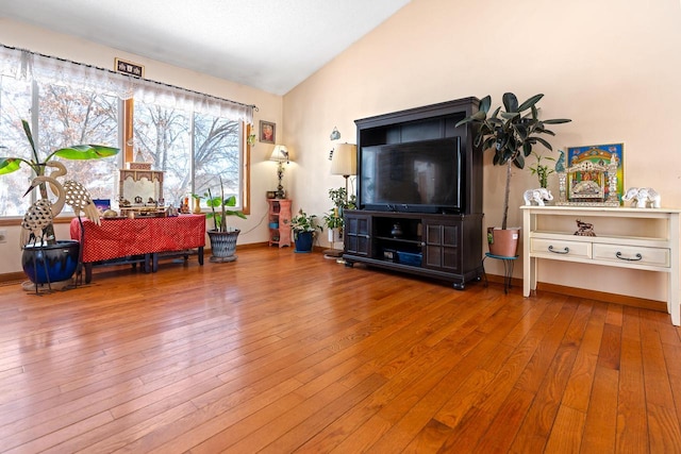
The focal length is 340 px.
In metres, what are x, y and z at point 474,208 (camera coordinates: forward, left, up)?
(3.33, -1.32, 0.18)

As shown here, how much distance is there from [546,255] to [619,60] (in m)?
1.71

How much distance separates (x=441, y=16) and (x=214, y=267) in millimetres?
3933

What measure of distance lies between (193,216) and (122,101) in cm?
162

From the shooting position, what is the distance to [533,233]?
2.88 meters

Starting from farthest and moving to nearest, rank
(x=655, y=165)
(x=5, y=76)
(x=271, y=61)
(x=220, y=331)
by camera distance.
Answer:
(x=271, y=61) → (x=5, y=76) → (x=655, y=165) → (x=220, y=331)

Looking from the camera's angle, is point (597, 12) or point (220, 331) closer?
point (220, 331)

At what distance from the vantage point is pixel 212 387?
149 centimetres

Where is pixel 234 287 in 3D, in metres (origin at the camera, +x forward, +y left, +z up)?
(3.18, 1.00, -0.57)

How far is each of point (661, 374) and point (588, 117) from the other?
218 cm

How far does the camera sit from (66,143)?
3.73 meters

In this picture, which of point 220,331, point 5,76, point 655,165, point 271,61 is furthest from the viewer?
point 271,61

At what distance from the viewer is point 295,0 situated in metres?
3.67

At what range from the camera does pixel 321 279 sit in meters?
3.55

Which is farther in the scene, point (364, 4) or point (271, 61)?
point (271, 61)

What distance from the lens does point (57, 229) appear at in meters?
3.70

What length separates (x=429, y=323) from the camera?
2.29 m

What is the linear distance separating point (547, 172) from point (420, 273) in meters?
1.49

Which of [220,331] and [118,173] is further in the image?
[118,173]

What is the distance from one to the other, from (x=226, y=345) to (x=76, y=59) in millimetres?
3815

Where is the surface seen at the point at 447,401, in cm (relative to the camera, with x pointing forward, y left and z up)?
(140, -45, -73)

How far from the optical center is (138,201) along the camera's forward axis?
3828 millimetres

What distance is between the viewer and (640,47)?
2.68m
